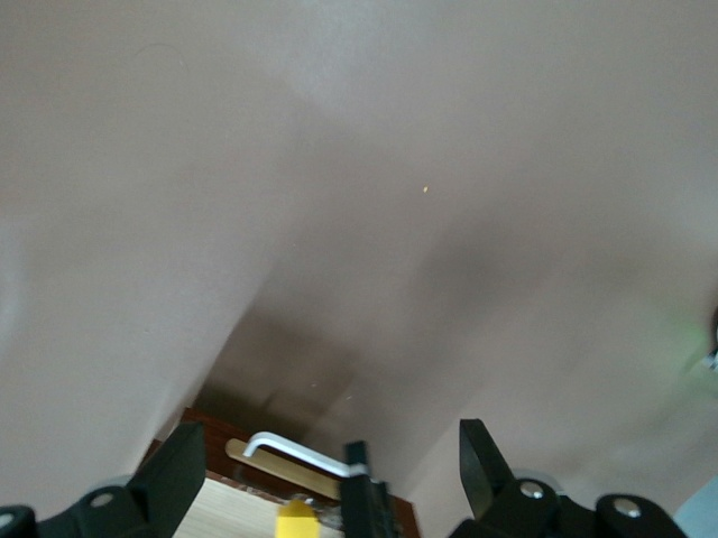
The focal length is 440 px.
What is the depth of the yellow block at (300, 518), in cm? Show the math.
Actual span ~ 4.3 cm
Edges: (277, 518), (315, 518)
Span in pixels = 315 - 277 = 38 px
Distance from the camera = focal length * actual span / span in pixels = 440 * 4.3 / 38 = 49.8 cm
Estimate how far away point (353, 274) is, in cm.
56.0
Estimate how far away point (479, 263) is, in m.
0.563
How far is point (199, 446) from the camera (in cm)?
14.7
